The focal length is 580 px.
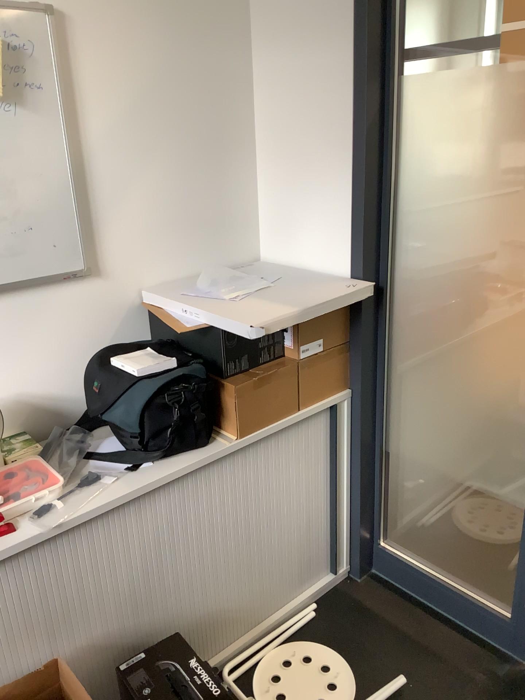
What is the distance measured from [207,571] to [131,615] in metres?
0.26

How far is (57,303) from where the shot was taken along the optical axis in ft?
5.51

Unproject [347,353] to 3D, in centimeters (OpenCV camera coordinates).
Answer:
(28, 3, 191)

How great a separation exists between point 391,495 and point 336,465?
2.44 feet

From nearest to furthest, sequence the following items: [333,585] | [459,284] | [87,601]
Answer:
1. [87,601]
2. [459,284]
3. [333,585]

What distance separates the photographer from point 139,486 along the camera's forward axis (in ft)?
4.90

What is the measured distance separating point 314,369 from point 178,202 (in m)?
0.70

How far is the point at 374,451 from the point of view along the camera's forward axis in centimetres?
207

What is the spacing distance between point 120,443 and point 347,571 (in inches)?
42.9

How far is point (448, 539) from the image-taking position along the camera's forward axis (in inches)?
94.3

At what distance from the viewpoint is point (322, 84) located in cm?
175

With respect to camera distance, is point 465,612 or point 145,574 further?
point 465,612

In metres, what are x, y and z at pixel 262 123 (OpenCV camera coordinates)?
(0.00, -0.75, 1.98)

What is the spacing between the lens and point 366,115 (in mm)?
1682

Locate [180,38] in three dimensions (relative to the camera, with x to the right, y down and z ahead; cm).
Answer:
(-25, -92, 176)

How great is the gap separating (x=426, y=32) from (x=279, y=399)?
189 centimetres

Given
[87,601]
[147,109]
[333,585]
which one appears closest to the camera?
[87,601]

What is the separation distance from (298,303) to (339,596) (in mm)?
1155

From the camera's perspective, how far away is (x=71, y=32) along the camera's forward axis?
153 centimetres

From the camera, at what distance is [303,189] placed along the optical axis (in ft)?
6.32

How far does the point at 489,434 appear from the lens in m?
1.84

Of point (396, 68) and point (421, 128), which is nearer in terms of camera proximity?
point (396, 68)

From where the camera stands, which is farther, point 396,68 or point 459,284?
point 459,284
